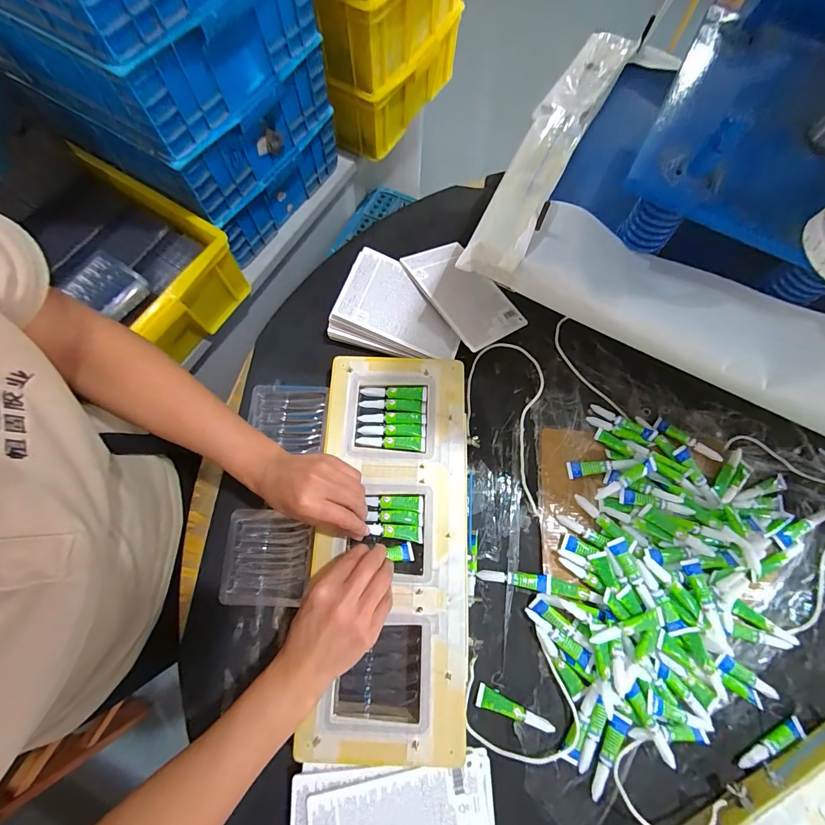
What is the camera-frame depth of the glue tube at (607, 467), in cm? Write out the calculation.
Opposite edges: (566, 465), (639, 462)
True span across the view ~ 9.1 cm
Apparent span = sqrt((639 - 566)**2 + (465 - 462)**2) = 73 px
Focal length ~ 380 px
Depth = focal length * true span / apparent span = 380 * 9.1 / 73 = 47.4 cm
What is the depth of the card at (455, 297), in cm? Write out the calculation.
Opposite edges: (426, 250), (500, 340)
True span across the view ~ 16.2 cm
Apparent span = sqrt((500 - 426)**2 + (340 - 250)**2) = 117 px
Depth = focal length * true span / apparent span = 380 * 16.2 / 117 = 52.6 cm
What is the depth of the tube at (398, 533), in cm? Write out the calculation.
Opposite edges: (367, 528), (423, 535)
True span across the view ~ 6.2 cm
Apparent span = sqrt((423 - 367)**2 + (535 - 528)**2) = 56 px
Depth = focal length * true span / apparent span = 380 * 6.2 / 56 = 42.1 cm
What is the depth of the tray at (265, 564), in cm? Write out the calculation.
Opposite edges: (264, 509), (264, 607)
True span across the view ~ 11.4 cm
Apparent span = 607 - 509 = 98 px
Depth = focal length * true span / apparent span = 380 * 11.4 / 98 = 44.2 cm
